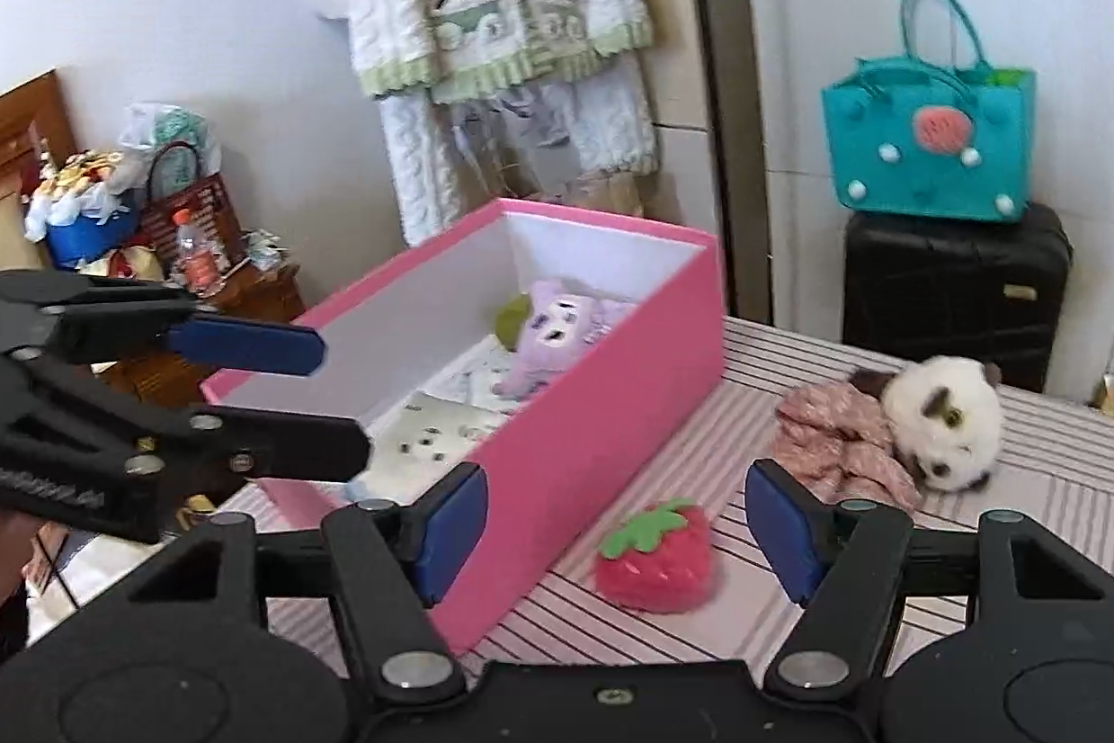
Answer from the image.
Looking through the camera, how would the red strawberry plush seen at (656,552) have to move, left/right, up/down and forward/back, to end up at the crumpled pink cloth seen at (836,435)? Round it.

right 11 centimeters / up 5 centimeters / forward 6 centimeters

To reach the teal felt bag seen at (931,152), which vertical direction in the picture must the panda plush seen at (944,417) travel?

up

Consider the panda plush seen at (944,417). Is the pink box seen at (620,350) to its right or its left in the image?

left

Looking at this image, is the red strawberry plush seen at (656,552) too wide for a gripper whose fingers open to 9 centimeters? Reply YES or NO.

NO

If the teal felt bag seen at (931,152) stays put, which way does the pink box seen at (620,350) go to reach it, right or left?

right

